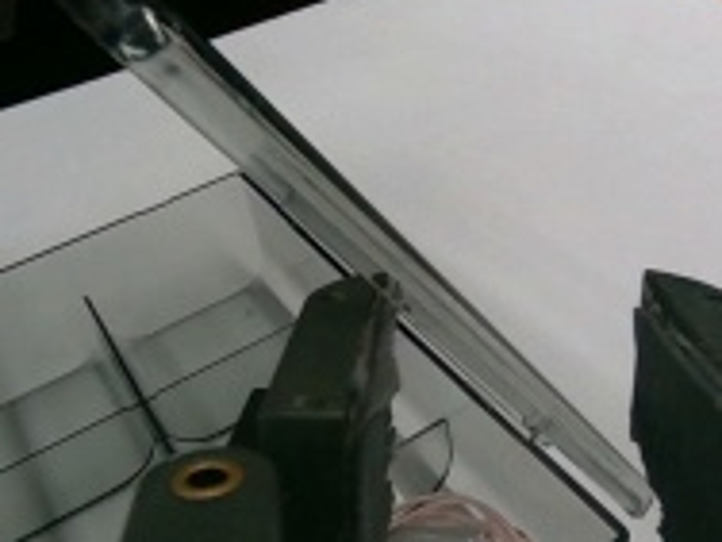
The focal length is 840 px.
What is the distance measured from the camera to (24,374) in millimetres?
276

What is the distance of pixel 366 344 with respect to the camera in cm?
8.6

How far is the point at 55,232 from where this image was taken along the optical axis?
0.361 metres

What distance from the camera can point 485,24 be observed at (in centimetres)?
45.7

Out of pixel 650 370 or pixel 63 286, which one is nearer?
pixel 650 370

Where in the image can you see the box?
(113, 413)

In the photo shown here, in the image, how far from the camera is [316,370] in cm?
8.0

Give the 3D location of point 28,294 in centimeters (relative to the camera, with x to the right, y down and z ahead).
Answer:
(-9.9, 0.7, 26.2)

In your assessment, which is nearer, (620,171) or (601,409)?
(601,409)

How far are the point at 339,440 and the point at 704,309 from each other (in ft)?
0.145

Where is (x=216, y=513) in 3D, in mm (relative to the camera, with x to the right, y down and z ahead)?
(-11, 19, 65)

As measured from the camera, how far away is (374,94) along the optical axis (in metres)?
0.413

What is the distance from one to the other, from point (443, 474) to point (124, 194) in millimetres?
220

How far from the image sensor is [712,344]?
82mm

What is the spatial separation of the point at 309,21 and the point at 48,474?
341 millimetres

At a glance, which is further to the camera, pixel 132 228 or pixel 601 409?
pixel 132 228

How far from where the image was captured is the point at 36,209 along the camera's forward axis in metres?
0.381

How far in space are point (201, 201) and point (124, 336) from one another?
53mm
